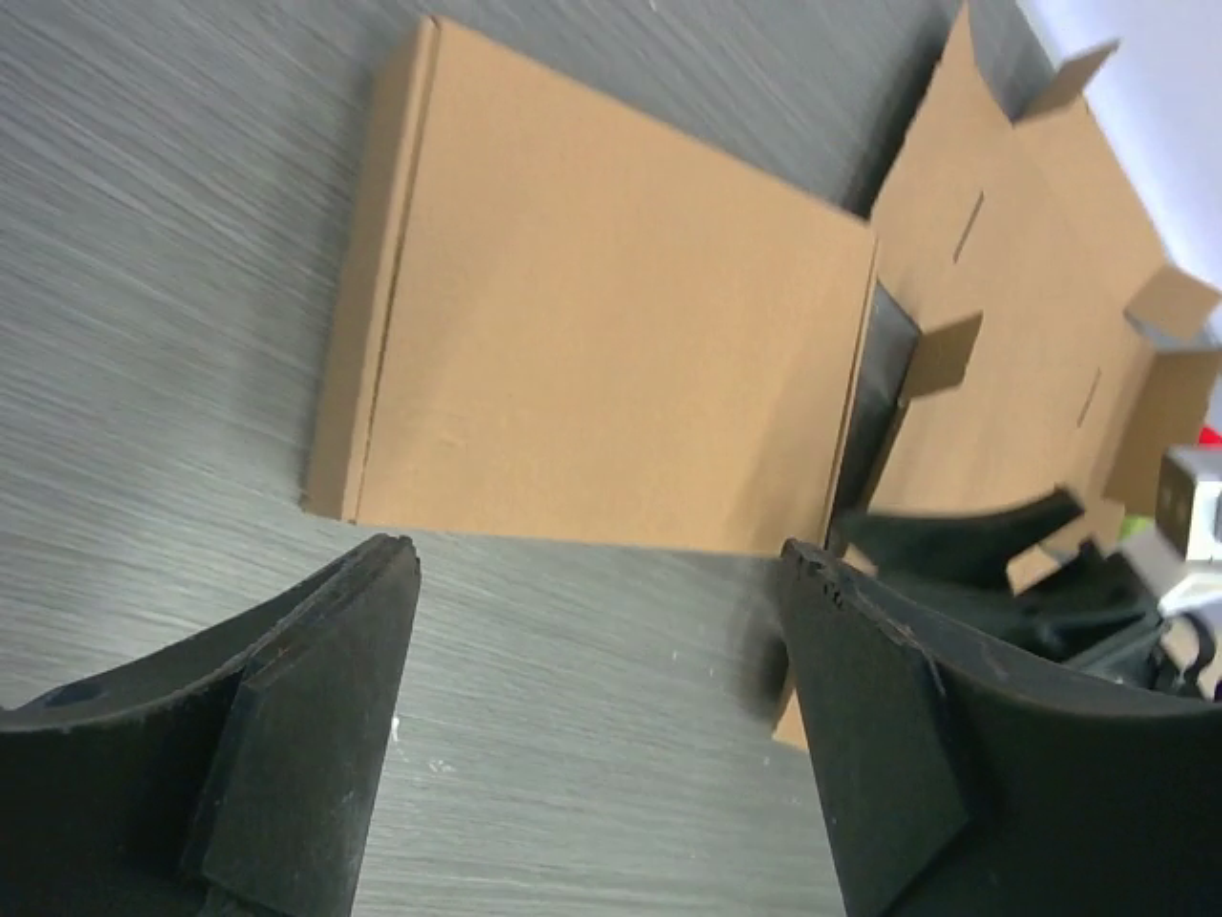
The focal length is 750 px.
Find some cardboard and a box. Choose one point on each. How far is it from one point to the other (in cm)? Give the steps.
Cardboard: pixel (600, 323), depth: about 31.1 cm
Box: pixel (1020, 249), depth: about 58.6 cm
Offset in the image plane: about 34.5 cm
Depth offset = 58.6 - 31.1 = 27.5 cm
Distance = sqrt(offset in the image plane^2 + depth offset^2) = sqrt(34.5^2 + 27.5^2) = 44.1 cm
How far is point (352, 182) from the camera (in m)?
0.306
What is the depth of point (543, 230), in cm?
29.0
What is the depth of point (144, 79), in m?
0.262
